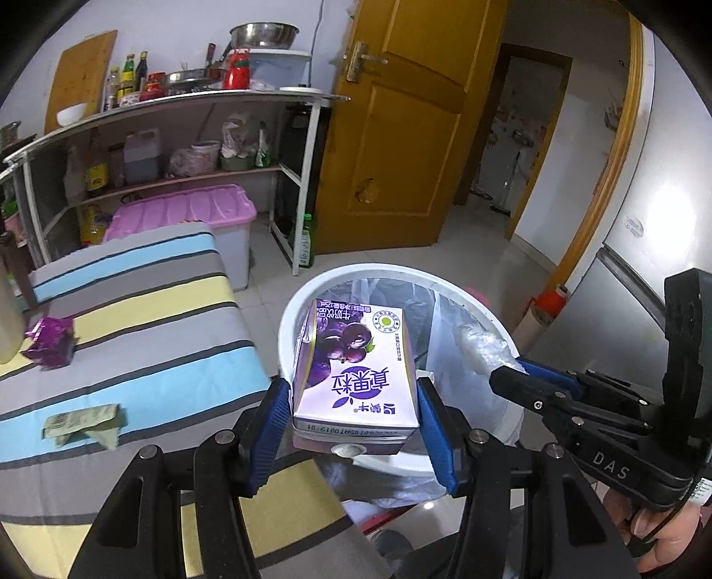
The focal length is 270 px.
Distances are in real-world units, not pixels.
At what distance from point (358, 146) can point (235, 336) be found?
3.383 ft

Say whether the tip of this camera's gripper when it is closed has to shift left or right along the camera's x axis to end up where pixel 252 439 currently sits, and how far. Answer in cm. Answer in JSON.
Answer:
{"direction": "left", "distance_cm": 3.1}

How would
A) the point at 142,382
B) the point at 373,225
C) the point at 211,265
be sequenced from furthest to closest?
the point at 373,225 > the point at 211,265 > the point at 142,382

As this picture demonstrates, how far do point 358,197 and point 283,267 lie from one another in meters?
0.452

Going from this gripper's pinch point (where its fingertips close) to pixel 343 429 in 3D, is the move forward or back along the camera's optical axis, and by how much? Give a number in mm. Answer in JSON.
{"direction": "back", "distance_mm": 31}

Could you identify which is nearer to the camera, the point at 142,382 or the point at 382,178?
the point at 142,382

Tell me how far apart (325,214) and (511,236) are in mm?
1937

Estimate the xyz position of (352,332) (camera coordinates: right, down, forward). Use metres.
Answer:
(0.000, 0.010, 0.130)

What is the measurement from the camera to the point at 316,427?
101mm

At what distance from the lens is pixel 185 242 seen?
0.981 ft

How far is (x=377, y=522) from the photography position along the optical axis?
0.319 meters

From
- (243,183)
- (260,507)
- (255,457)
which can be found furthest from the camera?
(243,183)

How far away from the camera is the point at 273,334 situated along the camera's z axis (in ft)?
2.873

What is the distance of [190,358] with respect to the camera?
0.612ft

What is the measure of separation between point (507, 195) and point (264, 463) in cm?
390.3

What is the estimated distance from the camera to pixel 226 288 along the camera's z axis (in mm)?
255

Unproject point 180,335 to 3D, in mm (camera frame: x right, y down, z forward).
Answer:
(-147, 20, 200)

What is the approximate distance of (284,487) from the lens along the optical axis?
0.137 meters

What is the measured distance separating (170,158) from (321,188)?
2.169ft

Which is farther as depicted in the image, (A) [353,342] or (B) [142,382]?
(B) [142,382]

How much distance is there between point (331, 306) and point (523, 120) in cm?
382.5

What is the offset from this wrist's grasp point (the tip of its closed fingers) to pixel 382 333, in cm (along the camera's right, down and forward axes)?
(1.5, -2.4, 0.1)

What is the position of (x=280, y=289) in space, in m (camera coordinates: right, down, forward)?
(-0.284, -0.086, 1.044)

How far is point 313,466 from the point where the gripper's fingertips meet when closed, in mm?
72

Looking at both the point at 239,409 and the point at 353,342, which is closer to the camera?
the point at 353,342

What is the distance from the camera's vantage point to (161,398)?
15.5cm

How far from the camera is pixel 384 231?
135.0cm
